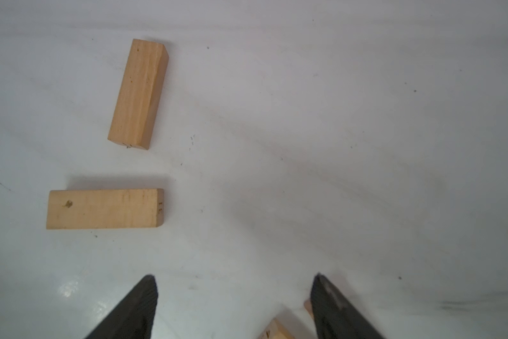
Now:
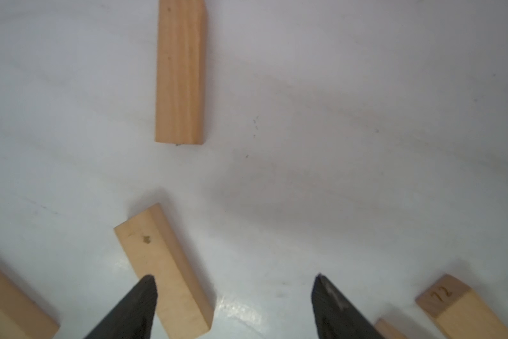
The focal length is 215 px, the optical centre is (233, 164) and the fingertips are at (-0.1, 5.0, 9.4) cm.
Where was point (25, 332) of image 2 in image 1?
out of view
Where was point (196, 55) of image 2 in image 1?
[151, 82]
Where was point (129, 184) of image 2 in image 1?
[75, 169]
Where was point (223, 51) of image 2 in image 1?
[176, 84]
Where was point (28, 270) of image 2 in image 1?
out of view
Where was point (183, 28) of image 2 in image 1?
[145, 64]
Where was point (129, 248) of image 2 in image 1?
[52, 207]
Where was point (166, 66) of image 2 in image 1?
[127, 86]
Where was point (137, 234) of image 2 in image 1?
[65, 199]
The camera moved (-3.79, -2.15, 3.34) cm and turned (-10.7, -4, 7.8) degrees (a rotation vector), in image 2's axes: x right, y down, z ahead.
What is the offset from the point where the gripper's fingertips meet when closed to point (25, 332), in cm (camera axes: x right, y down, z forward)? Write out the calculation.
In image 1: out of view, so can't triangulate
Estimated depth ≈ 13.1 cm
Right of the camera ≈ -12.7 cm
Down from the camera ≈ 9.6 cm
Offset = (right, down, depth) − fingertips = (-12.7, 9.6, 13.1) − (-0.1, 5.0, 9.4) = (-12.6, 4.6, 3.7) cm
If I closed now, would that point be between the fingertips? no
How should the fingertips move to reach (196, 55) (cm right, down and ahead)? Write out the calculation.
In image 1: (151, 82)
Lens distortion: small
Without the rotation = (151, 82) rotated by (10.7, 4, -7.8) degrees = (148, 47)
Parallax in x = 148 − 196 = -48 px
Pixels from centre = 148 − 233 = -85 px
Depth = (focal length × move right − pixels from centre × move ahead) / parallax = (215 × (-3.79) − (-85) × 3.34) / (-48) = (-814.85 − (-283.9)) / (-48) = -530.95 / (-48) = 11.1 cm
Right of the camera ≈ -1.9 cm
Down from the camera ≈ -5.3 cm
Offset = (right, down, depth) − fingertips = (-1.9, -5.3, 11.1) − (-0.1, 5.0, 9.4) = (-1.8, -10.3, 1.7) cm
If I closed now, would that point be between the fingertips? no
